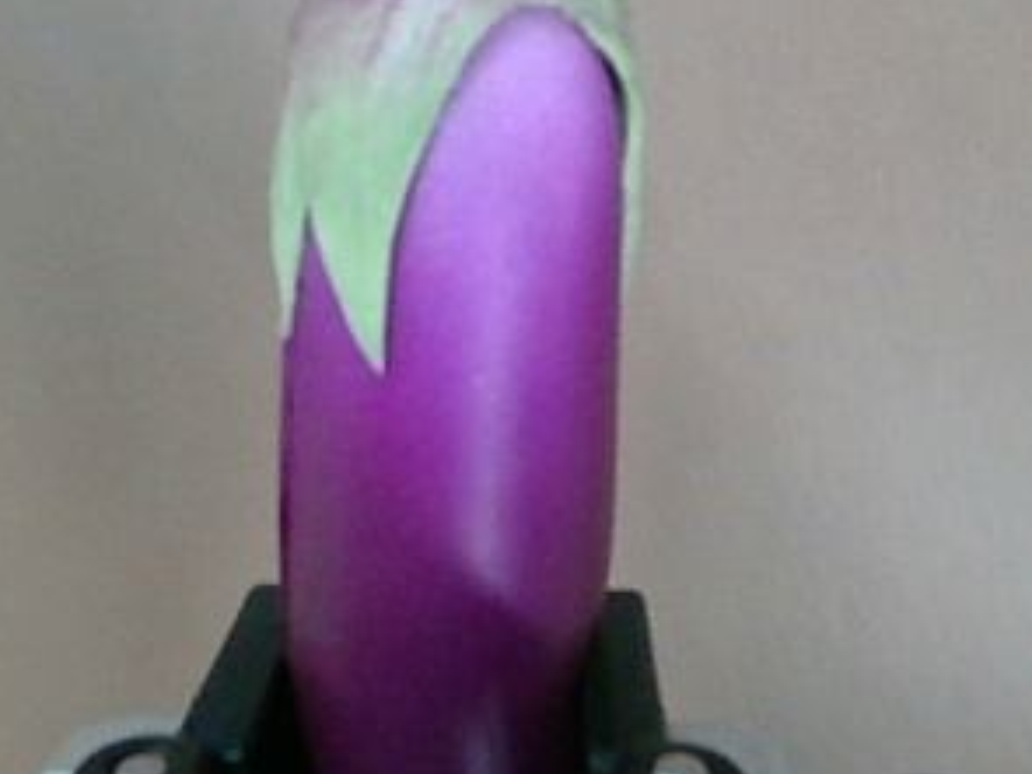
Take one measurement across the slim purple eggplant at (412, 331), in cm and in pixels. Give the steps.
Physical size ~ 3.4 cm
Edge pixels: (283, 327), (615, 338)
Size in the image = sqrt((615 - 283)**2 + (338 - 327)**2) = 332 px
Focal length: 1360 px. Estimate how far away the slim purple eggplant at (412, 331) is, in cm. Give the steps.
Distance = focal length * physical size / size in the image = 1360 * 3.4 / 332 = 13.9 cm
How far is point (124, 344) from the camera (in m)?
0.304
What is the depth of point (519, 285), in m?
0.131
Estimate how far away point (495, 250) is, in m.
0.130
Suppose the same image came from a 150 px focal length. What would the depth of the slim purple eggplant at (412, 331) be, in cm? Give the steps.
Distance = focal length * physical size / size in the image = 150 * 3.4 / 332 = 1.5 cm
